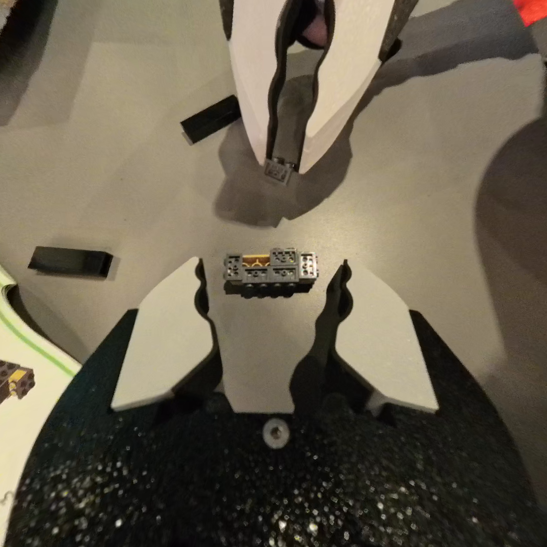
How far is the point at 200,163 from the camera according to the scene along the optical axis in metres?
0.174

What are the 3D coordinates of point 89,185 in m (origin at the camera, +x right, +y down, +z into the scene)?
(-0.139, -0.067, 0.173)

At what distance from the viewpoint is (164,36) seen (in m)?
0.216

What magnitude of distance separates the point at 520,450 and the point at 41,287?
0.289m

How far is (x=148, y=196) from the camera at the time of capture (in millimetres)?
168

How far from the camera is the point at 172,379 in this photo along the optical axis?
0.064 meters

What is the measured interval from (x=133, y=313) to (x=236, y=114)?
0.170 metres

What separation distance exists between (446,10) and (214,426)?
35.5cm

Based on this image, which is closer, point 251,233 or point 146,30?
point 251,233

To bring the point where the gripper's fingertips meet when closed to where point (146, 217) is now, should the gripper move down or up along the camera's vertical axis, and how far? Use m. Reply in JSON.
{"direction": "up", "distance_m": 0.031}

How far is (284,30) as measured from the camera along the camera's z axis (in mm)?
104

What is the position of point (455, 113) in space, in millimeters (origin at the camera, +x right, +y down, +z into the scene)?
(139, -121, 174)

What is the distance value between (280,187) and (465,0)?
0.841 feet

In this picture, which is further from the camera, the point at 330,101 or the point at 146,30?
the point at 146,30

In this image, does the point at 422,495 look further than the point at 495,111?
No

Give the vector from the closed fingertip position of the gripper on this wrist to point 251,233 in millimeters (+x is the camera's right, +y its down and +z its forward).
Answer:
(-15, -18, 11)

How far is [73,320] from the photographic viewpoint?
144mm

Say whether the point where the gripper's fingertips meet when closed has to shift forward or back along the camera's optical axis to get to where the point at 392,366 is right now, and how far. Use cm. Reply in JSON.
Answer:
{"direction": "back", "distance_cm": 7.6}

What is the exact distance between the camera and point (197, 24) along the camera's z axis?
0.717 feet

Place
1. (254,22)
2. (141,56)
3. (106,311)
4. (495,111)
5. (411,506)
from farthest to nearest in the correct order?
(141,56), (495,111), (106,311), (254,22), (411,506)

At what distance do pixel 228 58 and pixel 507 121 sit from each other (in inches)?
9.05

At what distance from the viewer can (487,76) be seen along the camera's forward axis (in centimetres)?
18.3

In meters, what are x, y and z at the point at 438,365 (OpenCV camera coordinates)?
(0.049, 0.027, 0.068)

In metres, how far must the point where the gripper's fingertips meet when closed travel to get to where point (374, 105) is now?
0.151

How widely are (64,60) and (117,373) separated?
1.014 feet

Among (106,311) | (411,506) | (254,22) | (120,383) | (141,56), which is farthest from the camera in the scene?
(141,56)

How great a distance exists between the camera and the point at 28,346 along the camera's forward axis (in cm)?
12.5
